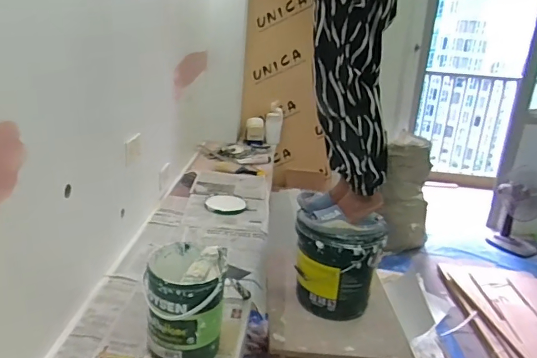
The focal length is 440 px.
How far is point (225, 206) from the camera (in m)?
1.825
